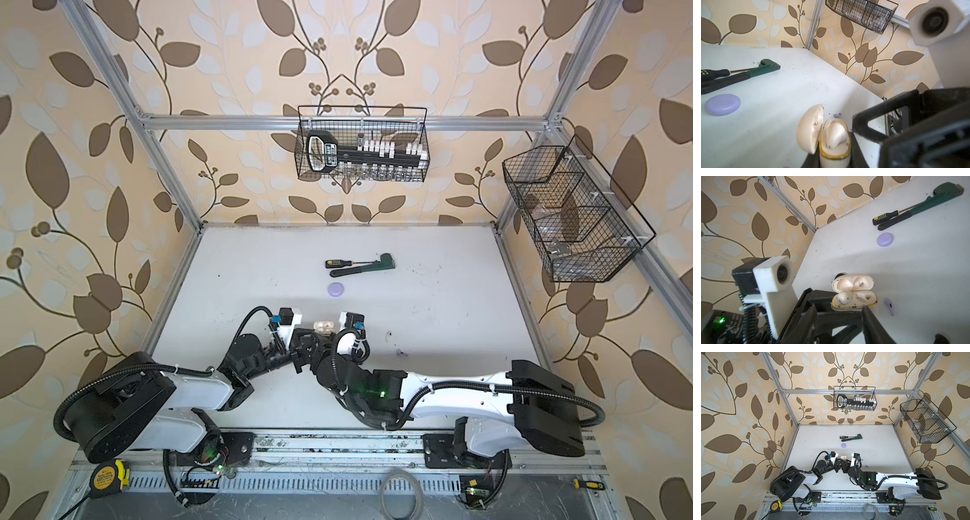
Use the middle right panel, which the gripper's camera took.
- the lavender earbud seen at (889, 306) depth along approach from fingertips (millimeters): 89
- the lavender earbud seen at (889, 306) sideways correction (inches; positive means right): +4.8
